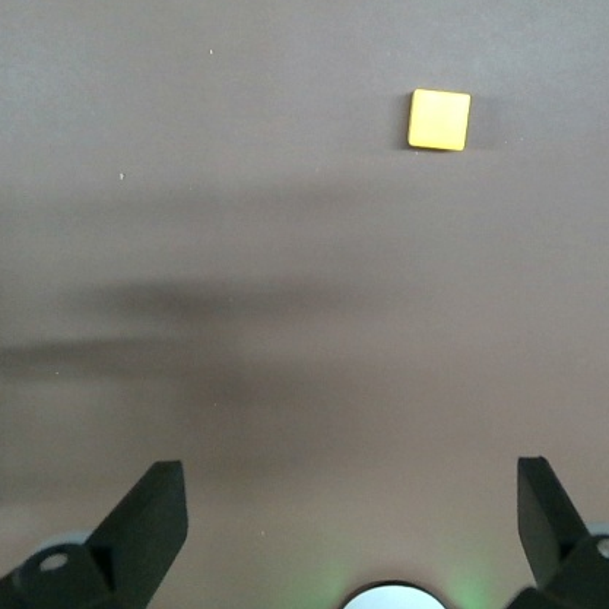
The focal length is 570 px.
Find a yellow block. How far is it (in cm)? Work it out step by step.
Pixel: (438, 113)
Edges: (436, 147), (442, 90)
Apparent size = sqrt((442 - 436)**2 + (147 - 90)**2) = 57 px
Real size ~ 5.1 cm
Depth = focal length * real size / apparent size = 570 * 5.1 / 57 = 51.0 cm
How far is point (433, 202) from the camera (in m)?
0.575
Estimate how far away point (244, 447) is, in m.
0.651
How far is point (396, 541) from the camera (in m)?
0.683
